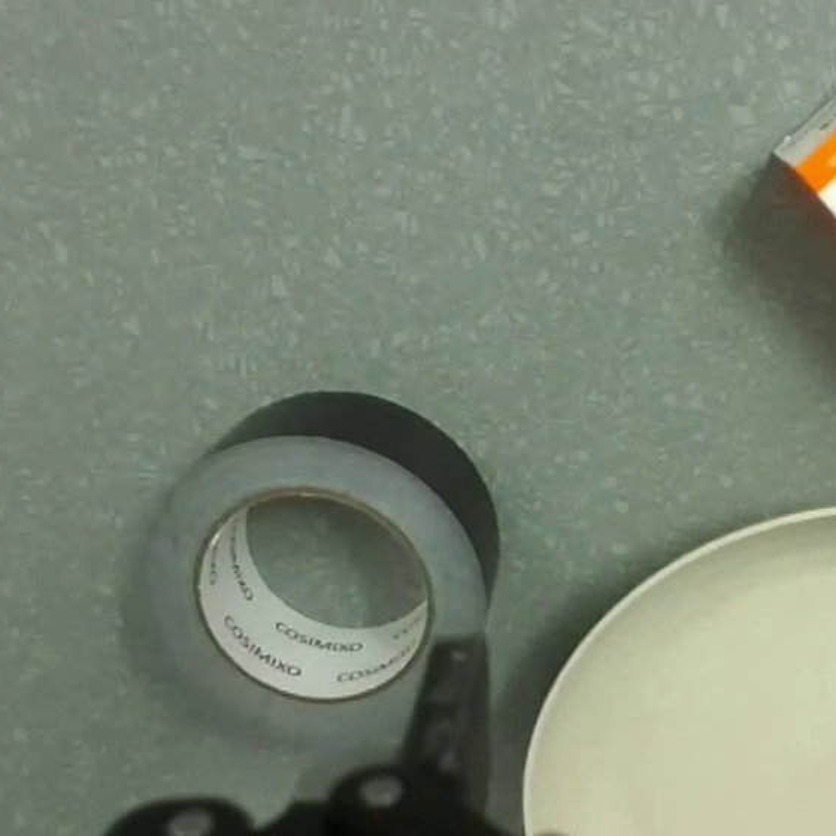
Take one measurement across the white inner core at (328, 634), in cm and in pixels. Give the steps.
Physical size ≈ 7.8 cm
Opposite edges: (200, 566), (400, 673)
Apparent size = √((400 − 200)² + (673 − 566)²) = 227 px
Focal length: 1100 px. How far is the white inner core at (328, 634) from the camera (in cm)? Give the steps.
Depth = focal length × physical size / apparent size = 1100 × 7.8 / 227 = 37.8 cm
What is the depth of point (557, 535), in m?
0.408
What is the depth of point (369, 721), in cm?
38.5
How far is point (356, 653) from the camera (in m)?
0.409
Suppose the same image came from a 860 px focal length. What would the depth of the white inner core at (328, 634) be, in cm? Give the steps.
Depth = focal length × physical size / apparent size = 860 × 7.8 / 227 = 29.6 cm
